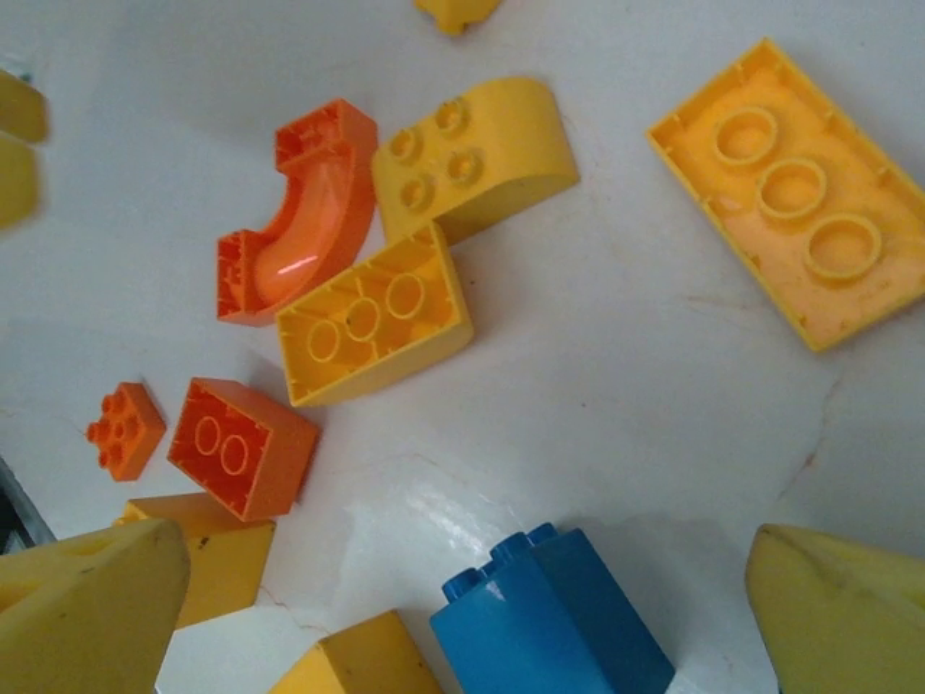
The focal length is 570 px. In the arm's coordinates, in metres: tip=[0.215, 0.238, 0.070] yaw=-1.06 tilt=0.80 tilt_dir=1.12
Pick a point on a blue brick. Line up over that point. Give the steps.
Blue brick: at (557, 615)
Spot straight below the gripper: (585, 512)
Error right in the image ≈ 0.004 m
Error up in the image ≈ -0.017 m
Image right, in the arm's axes = (cos(yaw), sin(yaw)) = (cos(-1.06), sin(-1.06)) = (0.489, -0.872)
Image up, in the arm's axes = (-sin(yaw), cos(yaw)) = (0.872, 0.489)
Move = error right * image right + error up * image up = 0.004 * (0.489, -0.872) + (-0.017) * (0.872, 0.489) = (-0.013, -0.012) m
Target = tip + move = (0.215, 0.238) + (-0.013, -0.012) = (0.202, 0.226) m
Distance to move = sqrt((-0.013)^2 + (-0.012)^2) = 0.018 m
Lined up before the move (within 0.02 m)? 0.018 < 0.02, so yes
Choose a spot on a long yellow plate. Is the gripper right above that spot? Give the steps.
Long yellow plate: at (788, 210)
Spot straight below the gripper: (585, 512)
Error right in the image ≈ 0.051 m
Error up in the image ≈ 0.067 m
Image right, in the arm's axes = (cos(yaw), sin(yaw)) = (cos(-1.06), sin(-1.06)) = (0.489, -0.872)
Image up, in the arm's axes = (-sin(yaw), cos(yaw)) = (0.872, 0.489)
Move = error right * image right + error up * image up = 0.051 * (0.489, -0.872) + 0.067 * (0.872, 0.489) = (0.083, -0.012) m
Target = tip + move = (0.215, 0.238) + (0.083, -0.012) = (0.298, 0.226) m
Distance to move = sqrt(0.083^2 + (-0.012)^2) = 0.084 m
Lined up (within 0.02 m)? 0.084 >= 0.02, so no
